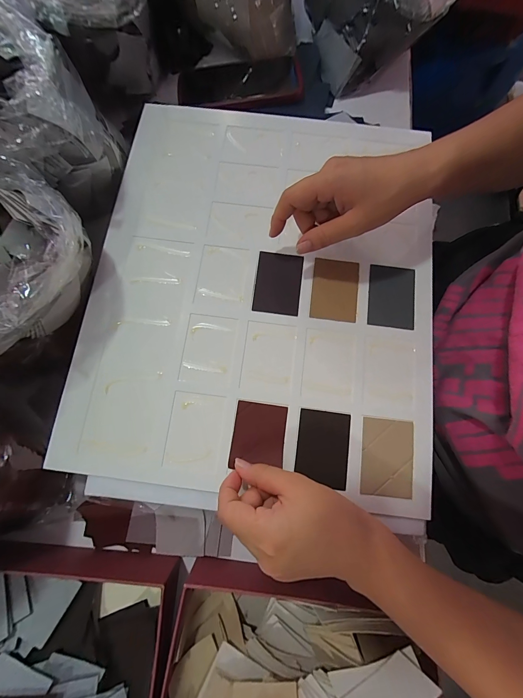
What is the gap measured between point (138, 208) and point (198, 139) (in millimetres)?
119

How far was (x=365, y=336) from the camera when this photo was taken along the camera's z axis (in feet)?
1.015

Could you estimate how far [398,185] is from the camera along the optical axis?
0.248 m

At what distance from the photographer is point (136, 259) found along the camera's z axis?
32.7cm

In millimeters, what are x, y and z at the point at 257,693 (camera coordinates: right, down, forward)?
(-3, 262, 231)

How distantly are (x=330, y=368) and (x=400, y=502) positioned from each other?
136 mm

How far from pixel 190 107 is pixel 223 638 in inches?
22.37

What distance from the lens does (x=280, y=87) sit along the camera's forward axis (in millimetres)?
499

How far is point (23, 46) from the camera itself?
26.9cm

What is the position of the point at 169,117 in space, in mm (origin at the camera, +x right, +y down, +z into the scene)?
(-113, -286, 375)

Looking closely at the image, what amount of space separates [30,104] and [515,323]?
17.21 inches

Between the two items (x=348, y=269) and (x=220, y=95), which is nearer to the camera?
(x=348, y=269)

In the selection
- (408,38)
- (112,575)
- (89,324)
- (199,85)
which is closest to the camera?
(112,575)

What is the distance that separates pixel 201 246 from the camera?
13.06 inches

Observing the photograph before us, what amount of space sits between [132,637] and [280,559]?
0.614ft

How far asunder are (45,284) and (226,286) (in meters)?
0.159

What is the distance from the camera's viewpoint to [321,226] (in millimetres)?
277

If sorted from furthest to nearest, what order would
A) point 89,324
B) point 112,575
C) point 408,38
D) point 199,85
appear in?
point 199,85 → point 408,38 → point 89,324 → point 112,575

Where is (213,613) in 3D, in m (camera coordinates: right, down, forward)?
(-0.045, 0.246, 0.282)

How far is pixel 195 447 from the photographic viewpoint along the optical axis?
28.2 cm

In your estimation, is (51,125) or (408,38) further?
(408,38)

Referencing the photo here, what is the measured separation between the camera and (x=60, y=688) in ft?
0.824

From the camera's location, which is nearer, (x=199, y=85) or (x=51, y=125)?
(x=51, y=125)
